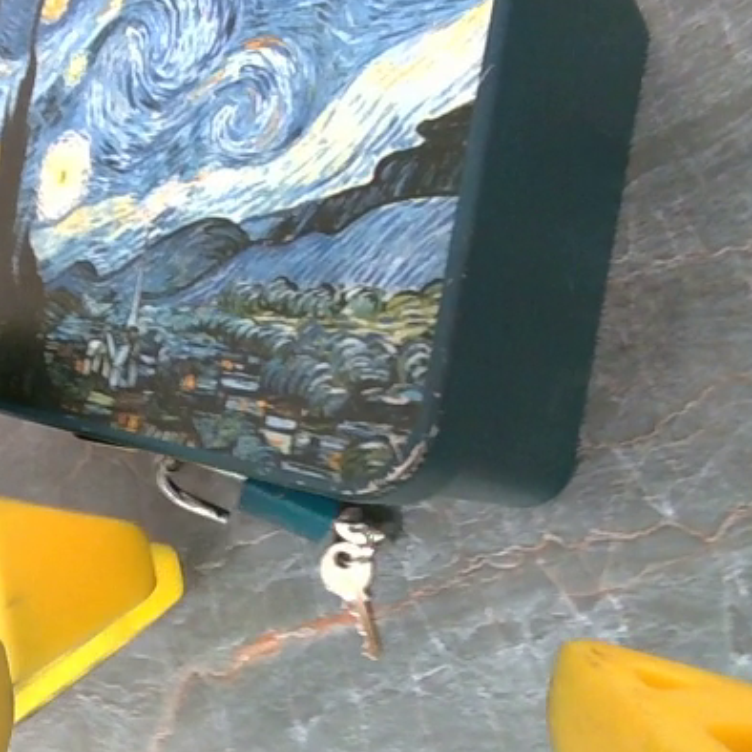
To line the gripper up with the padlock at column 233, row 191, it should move 0.9 cm to the left and 4.4 cm up.
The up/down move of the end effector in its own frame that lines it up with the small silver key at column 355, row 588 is 6.1 cm down.
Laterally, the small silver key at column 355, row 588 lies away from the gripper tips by 2.0 cm to the right.
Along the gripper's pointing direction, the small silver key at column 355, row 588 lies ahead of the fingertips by 8.8 cm.
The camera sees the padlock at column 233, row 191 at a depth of 14.8 cm.
